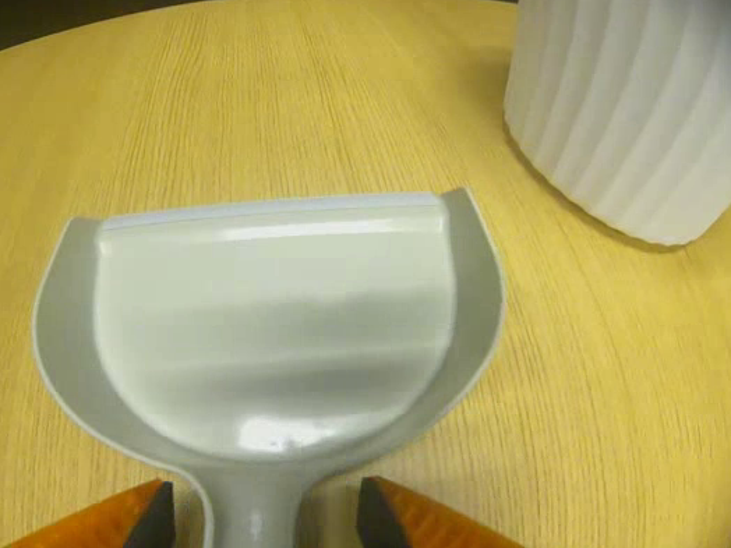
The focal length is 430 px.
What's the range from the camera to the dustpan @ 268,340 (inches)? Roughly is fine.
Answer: Maybe 7 in.
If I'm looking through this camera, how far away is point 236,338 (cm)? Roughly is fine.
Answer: Roughly 18 cm from the viewpoint.
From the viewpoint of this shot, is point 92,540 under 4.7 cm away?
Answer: No
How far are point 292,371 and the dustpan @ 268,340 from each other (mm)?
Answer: That's roughly 19 mm.
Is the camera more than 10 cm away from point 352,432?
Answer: Yes
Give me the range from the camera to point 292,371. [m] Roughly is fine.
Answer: Its depth is about 0.18 m.
